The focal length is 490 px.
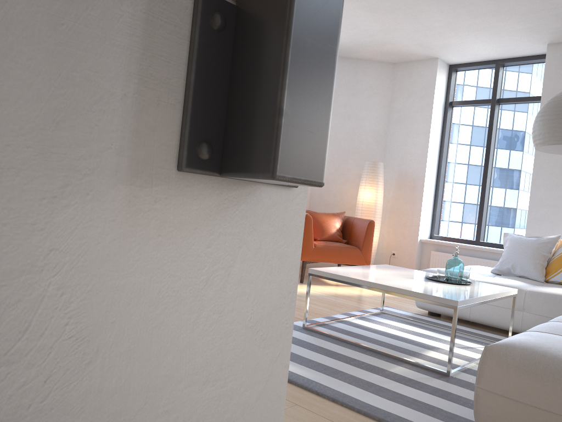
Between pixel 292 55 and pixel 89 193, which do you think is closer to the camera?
pixel 89 193

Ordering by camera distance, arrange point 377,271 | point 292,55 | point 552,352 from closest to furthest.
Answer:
point 292,55, point 552,352, point 377,271

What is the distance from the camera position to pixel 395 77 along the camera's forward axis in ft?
22.4

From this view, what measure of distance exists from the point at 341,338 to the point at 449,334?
1.03m

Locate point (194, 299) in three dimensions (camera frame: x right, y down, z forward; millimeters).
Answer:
(-60, 61, 337)

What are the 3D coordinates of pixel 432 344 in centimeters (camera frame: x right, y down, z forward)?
(106, 94, 342)

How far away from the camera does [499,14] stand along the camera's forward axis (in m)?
4.90

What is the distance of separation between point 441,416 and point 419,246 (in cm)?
448

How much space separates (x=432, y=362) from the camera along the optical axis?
300cm

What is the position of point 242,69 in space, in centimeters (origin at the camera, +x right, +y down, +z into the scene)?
(-3, -10, 33)

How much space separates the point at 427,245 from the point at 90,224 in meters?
6.61

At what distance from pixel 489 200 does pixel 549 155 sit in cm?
104

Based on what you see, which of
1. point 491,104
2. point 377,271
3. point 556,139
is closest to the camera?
point 556,139

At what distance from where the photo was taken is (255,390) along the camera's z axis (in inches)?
15.5

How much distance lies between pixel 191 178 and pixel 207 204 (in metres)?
0.02

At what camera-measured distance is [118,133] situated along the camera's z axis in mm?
284

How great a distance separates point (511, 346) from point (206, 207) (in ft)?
6.44

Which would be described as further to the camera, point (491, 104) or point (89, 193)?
point (491, 104)

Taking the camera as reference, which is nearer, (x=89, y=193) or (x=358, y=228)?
(x=89, y=193)

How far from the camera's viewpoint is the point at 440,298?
282 centimetres

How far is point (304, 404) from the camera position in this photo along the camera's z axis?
7.20 ft

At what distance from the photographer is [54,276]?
265mm

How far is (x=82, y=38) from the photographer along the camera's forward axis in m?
0.26
